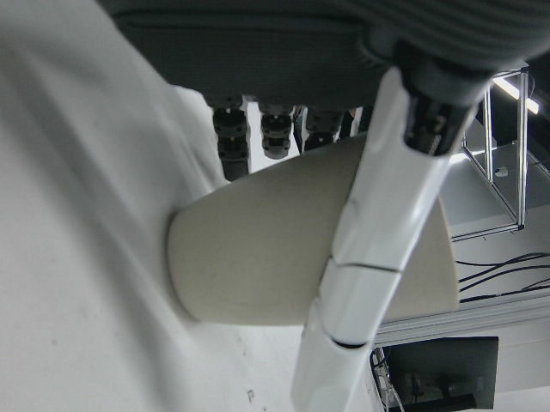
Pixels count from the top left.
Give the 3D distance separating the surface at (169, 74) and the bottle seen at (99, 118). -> There isn't a bottle in this view.
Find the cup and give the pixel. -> (258, 266)
